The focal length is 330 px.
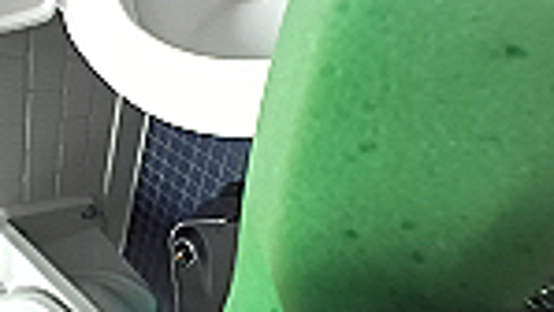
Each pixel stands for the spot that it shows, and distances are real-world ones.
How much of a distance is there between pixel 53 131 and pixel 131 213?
46.4cm

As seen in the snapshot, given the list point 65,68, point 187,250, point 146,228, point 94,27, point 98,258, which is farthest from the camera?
point 146,228

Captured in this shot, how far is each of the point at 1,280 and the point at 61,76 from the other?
0.526 meters

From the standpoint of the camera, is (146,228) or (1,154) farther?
(146,228)

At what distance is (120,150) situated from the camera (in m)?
1.011

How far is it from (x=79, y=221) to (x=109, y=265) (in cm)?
17.2

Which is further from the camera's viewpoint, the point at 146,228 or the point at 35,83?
the point at 146,228

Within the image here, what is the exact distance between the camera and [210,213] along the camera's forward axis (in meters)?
0.642

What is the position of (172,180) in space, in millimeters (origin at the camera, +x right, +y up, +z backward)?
(-334, -78, -1035)

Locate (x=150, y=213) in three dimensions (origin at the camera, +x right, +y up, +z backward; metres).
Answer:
(-0.443, -0.202, -1.124)

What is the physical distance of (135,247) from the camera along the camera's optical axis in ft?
3.959

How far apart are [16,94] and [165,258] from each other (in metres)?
0.682

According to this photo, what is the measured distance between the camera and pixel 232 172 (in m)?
0.905

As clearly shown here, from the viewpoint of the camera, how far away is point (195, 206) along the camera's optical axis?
1.005 m

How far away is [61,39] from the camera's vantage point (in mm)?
719

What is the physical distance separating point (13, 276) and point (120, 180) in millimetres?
400

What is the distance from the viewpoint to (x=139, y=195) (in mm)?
1135

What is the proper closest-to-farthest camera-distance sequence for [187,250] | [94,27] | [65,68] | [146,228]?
1. [94,27]
2. [187,250]
3. [65,68]
4. [146,228]

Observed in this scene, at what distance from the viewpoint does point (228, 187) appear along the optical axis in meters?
0.788

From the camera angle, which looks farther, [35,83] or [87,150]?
[87,150]

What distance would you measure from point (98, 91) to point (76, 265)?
48.7 cm

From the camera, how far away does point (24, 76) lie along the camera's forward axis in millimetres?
694

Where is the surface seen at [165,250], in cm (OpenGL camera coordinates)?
(-39.1, -33.3, -112.3)
